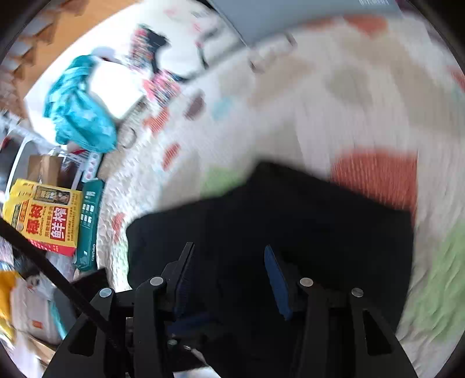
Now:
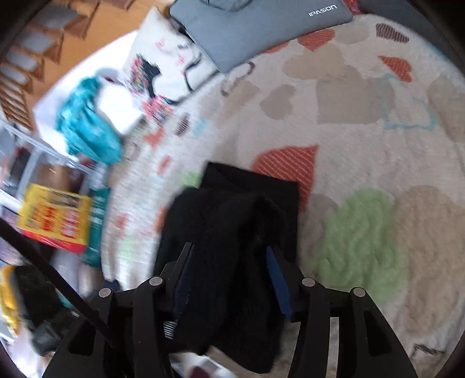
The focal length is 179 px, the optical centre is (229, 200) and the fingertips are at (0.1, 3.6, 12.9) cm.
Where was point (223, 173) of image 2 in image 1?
[283, 178]
